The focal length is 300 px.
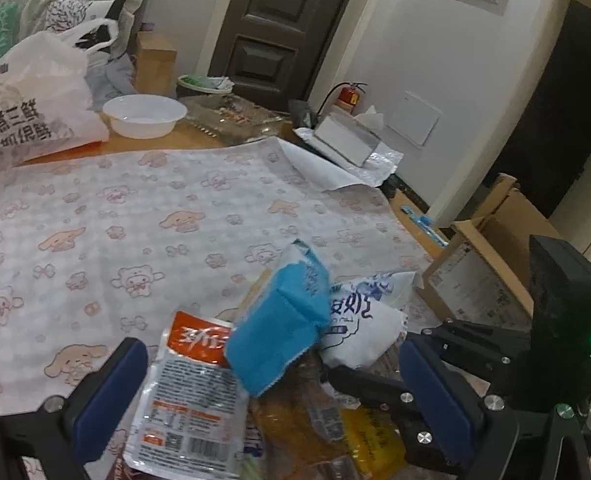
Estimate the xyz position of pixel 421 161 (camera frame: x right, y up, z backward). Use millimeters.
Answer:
(787, 487, -1694)

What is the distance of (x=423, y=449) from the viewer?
10.1 centimetres

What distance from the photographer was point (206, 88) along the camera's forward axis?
1217mm

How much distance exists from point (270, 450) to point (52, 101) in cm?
40.8

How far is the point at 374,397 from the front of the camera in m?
0.14

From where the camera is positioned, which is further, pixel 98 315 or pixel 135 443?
pixel 98 315

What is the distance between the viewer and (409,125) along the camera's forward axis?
1720mm

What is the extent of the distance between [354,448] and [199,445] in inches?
4.16

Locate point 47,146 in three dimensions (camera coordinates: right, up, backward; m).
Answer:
(-0.305, 0.123, -0.262)

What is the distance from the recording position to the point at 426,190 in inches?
66.74

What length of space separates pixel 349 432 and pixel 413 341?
4.78 inches

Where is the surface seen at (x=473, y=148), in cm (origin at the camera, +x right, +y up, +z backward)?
(99.4, 51.5, -139.2)

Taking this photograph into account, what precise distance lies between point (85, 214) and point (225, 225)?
0.15 m

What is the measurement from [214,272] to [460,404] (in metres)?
0.23

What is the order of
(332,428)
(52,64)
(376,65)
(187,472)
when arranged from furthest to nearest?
(376,65)
(52,64)
(332,428)
(187,472)

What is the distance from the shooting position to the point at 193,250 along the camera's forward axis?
0.901ft

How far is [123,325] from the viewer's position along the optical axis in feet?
0.62

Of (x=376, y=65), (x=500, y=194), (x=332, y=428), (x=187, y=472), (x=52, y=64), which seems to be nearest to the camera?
(x=187, y=472)

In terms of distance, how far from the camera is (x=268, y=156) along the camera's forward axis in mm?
473

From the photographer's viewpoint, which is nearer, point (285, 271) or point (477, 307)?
point (285, 271)

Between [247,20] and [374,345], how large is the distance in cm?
207.2

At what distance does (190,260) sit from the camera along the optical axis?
26.4 centimetres

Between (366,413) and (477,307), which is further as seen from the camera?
(477,307)
